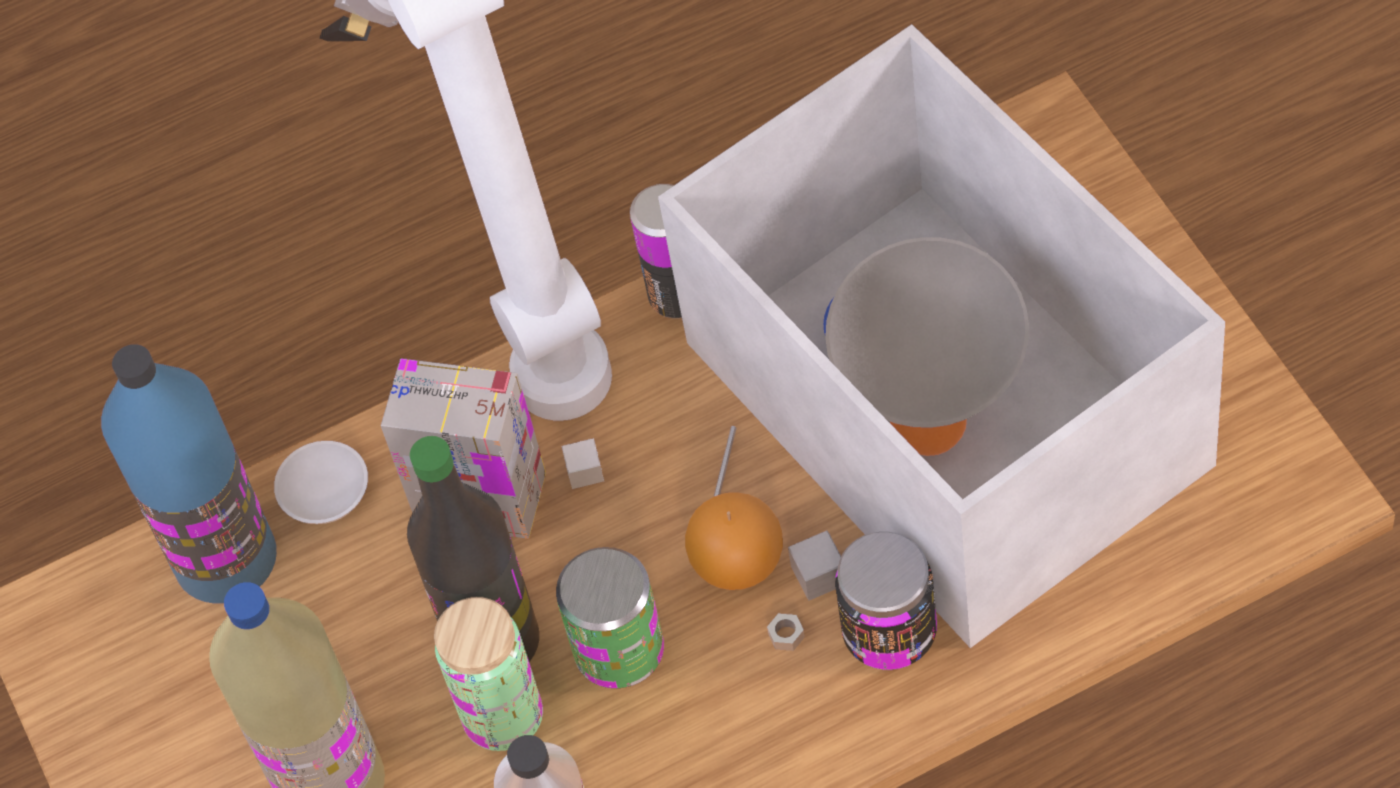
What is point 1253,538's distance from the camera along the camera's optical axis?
8.607ft

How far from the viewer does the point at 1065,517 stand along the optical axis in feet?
8.33

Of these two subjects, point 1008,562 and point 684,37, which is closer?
point 1008,562

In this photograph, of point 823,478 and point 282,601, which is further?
point 823,478

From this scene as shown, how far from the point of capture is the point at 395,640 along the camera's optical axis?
104.56 inches

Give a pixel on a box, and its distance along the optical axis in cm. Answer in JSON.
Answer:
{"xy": [471, 431], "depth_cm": 256.2}

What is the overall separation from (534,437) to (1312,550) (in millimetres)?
638

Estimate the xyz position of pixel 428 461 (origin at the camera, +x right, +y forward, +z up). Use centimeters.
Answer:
(-20.0, 238.8, -5.0)

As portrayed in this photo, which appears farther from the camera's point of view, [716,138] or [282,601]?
[716,138]

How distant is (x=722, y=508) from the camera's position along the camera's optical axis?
2.61m

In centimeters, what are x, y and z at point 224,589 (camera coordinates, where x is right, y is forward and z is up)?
(-39.1, 267.1, -16.1)

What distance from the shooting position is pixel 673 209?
2582mm

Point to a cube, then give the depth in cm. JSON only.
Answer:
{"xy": [582, 463], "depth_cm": 269.3}

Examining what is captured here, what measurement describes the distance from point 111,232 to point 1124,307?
1.61m

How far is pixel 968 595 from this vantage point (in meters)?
2.52

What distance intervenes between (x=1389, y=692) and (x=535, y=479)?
110.9cm

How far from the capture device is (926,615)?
254.6 cm

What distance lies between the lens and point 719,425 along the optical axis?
8.958 feet

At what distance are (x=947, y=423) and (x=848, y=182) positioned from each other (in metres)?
0.26
